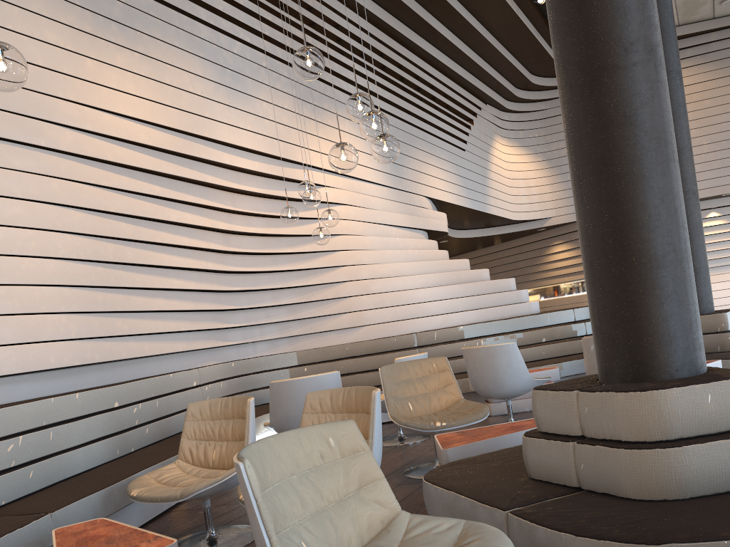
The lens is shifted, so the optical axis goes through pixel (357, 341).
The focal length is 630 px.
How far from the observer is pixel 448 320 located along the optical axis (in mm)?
7739

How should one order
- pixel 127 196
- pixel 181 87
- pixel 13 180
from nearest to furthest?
pixel 13 180, pixel 127 196, pixel 181 87

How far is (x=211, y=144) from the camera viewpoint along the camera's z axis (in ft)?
18.1

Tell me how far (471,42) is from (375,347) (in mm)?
6357

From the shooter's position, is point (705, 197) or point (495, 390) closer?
point (495, 390)

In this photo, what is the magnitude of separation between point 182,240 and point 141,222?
1.67 feet

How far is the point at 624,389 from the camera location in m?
2.13

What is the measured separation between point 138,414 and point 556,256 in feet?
40.1

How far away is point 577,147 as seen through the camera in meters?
2.33

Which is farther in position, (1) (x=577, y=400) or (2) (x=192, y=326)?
(2) (x=192, y=326)

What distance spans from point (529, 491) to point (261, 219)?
4.77m

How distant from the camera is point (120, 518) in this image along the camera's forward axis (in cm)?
379

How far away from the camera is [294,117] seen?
6.64 metres

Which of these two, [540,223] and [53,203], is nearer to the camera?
[53,203]

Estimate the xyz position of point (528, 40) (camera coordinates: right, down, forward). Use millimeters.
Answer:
(3093, -5443, 11375)

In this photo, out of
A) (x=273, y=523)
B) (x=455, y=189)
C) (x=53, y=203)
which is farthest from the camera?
(x=455, y=189)

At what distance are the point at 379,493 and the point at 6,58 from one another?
1.95 metres

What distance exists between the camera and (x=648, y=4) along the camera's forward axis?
2.22 meters

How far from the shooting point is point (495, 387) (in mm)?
5299

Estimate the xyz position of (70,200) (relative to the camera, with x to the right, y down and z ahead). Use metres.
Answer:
(-1.95, -0.96, 4.26)

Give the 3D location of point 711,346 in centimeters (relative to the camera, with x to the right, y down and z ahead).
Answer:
(326, 5, 579)

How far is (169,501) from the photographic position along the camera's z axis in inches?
123

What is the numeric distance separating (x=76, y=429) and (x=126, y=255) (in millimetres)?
1399
